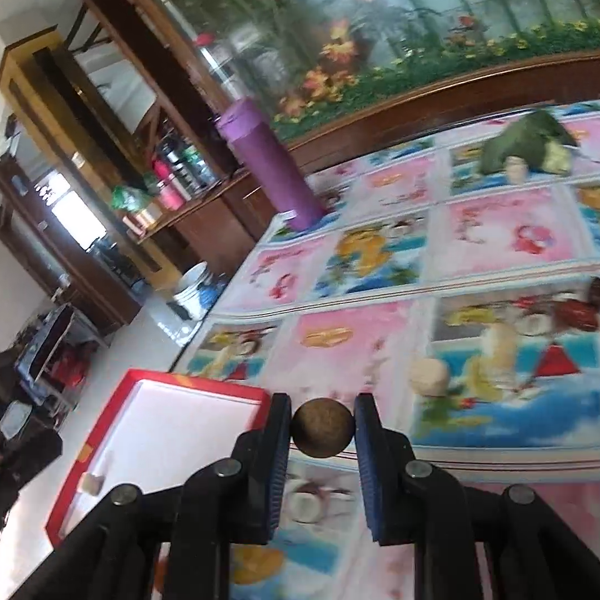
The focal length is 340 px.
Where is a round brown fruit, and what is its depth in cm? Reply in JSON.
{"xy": [321, 435], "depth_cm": 11.2}
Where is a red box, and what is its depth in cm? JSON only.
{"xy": [190, 386], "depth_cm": 33.3}
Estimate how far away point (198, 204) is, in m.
1.488
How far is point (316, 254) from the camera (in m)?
0.435
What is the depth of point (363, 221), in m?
0.430
